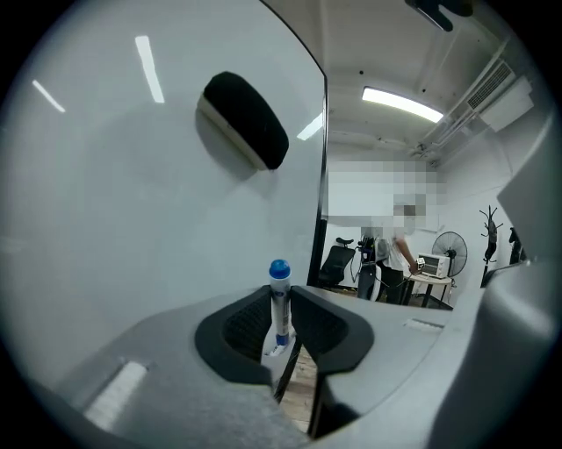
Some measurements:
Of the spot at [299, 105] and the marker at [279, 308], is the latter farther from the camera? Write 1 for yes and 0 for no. 0
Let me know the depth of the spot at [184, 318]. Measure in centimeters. 11.2 cm
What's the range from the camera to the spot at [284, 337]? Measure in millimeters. 122 mm
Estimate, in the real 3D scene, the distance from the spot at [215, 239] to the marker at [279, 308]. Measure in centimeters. 9.9 cm
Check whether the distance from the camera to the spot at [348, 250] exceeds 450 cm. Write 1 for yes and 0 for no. 0
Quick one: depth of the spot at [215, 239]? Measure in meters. 0.141 m
